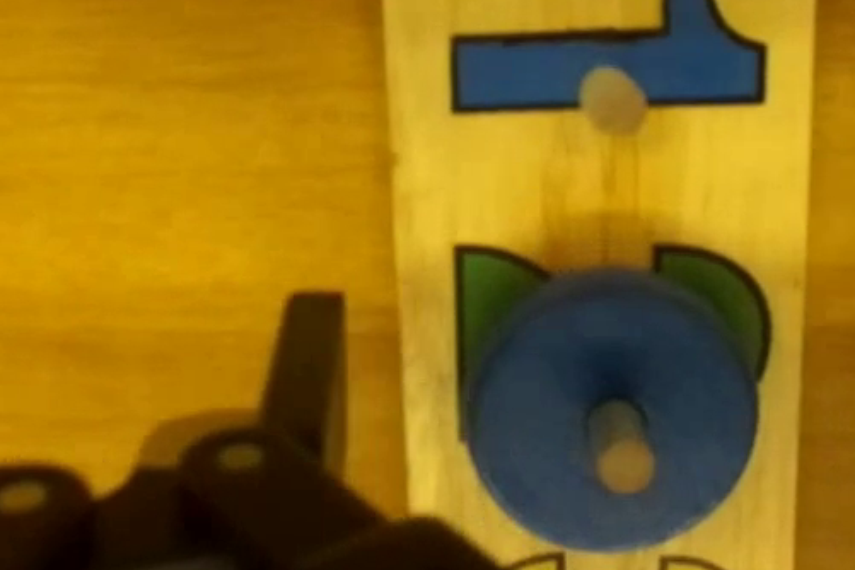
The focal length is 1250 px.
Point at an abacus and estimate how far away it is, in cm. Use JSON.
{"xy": [516, 178], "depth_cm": 16.8}
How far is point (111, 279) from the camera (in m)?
0.177
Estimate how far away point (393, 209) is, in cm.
17.2
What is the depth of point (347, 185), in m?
0.173
